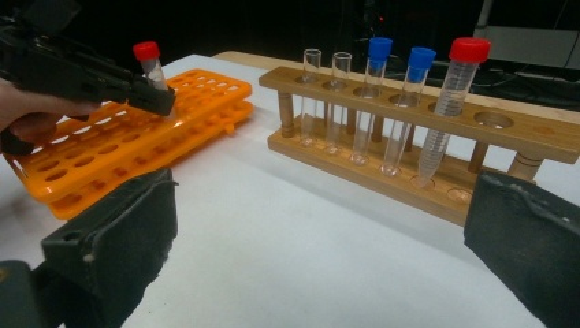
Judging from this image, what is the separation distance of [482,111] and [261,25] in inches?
60.90

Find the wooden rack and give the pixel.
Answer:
[411,129]

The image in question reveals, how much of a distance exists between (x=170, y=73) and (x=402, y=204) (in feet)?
1.627

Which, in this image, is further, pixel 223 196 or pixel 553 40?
pixel 553 40

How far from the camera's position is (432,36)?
1.480 m

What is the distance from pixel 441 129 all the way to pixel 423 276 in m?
0.102

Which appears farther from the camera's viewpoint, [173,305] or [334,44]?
[334,44]

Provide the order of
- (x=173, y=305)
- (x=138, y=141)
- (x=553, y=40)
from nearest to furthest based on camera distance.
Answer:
(x=173, y=305)
(x=138, y=141)
(x=553, y=40)

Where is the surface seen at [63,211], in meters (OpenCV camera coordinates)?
(-0.195, 0.041, 0.255)

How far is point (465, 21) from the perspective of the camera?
155.4cm

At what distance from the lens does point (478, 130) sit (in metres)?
0.190

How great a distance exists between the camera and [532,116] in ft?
0.635

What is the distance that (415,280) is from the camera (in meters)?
0.201

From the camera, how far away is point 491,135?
0.186m

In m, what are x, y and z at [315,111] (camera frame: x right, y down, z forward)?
(0.025, -0.051, 0.289)

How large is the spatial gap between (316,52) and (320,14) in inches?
54.51

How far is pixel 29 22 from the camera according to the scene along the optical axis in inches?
8.71

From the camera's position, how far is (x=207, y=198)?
28.3cm
